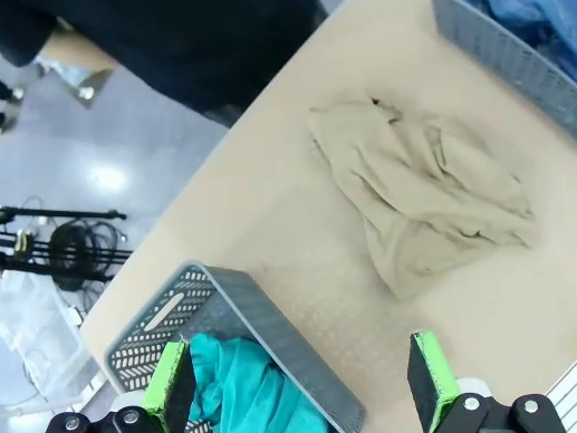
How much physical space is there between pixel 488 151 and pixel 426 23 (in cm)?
20.7

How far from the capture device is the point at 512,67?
0.423 meters

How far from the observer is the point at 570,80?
33.8cm

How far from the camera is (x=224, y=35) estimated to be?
1.908 ft

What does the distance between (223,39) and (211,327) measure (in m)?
0.440

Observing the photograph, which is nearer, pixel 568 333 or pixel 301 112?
pixel 568 333

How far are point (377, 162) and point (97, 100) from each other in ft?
6.224

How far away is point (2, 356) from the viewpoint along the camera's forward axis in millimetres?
2071

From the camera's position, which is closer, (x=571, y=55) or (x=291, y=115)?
(x=571, y=55)

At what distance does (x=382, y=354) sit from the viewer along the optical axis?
0.503m

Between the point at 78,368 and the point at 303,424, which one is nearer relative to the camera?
the point at 303,424

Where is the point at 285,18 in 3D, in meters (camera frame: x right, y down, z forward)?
(-0.005, -0.335, 0.635)

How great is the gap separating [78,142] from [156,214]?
715 millimetres

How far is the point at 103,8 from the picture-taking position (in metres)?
0.439

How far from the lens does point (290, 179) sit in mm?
573

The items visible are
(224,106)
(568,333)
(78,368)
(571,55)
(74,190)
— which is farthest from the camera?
(74,190)

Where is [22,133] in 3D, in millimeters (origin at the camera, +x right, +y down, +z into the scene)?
(-1687, -526, 2169)

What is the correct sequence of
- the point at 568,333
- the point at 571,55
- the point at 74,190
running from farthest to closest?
the point at 74,190 > the point at 568,333 > the point at 571,55

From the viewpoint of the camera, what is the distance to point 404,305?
1.644ft

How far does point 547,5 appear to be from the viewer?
0.316m

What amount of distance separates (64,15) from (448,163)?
0.521 metres

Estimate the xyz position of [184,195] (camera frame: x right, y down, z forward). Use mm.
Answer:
(-165, -33, 633)

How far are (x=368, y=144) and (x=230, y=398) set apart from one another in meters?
0.362
